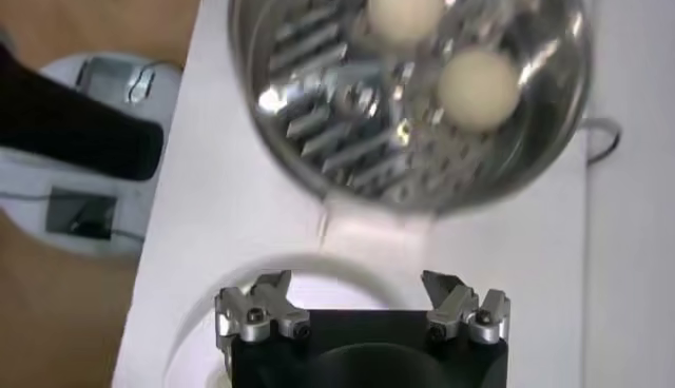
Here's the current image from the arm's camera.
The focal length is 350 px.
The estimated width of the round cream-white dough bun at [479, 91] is 2.8 inches.
